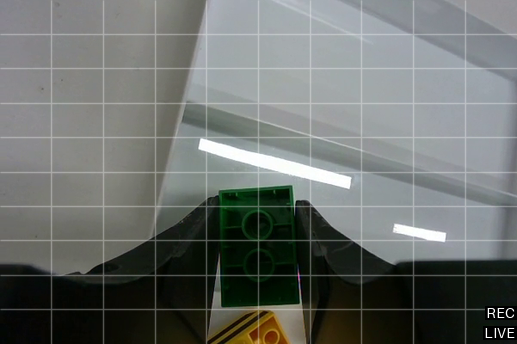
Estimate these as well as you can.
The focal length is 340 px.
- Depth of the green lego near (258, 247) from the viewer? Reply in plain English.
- 0.138 m from the camera.
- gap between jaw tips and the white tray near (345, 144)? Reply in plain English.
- Around 0.083 m, I'd say.
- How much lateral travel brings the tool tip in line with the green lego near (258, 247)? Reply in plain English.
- 0.002 m to the left or so.
